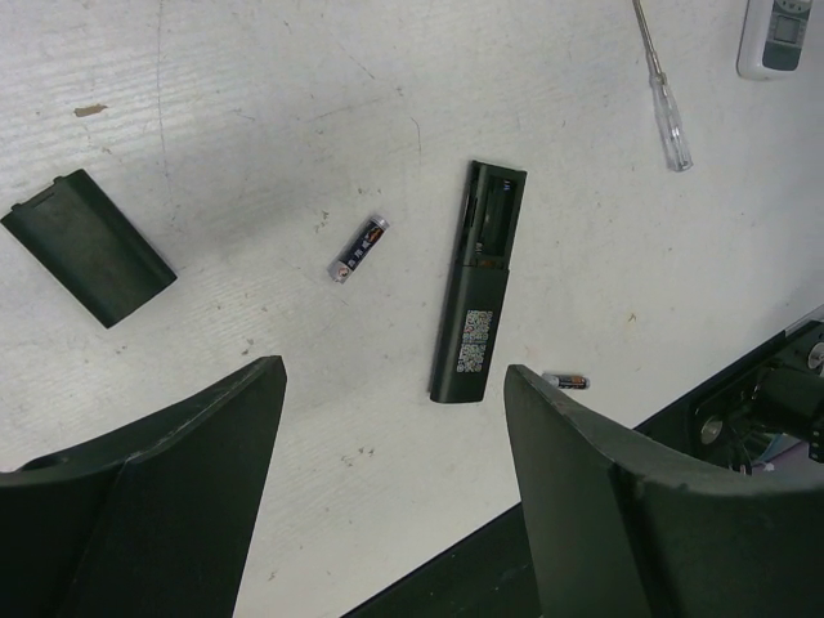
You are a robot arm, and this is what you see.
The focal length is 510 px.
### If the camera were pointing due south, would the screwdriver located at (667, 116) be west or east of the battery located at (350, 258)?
West

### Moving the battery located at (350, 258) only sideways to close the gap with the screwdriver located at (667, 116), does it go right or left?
Right

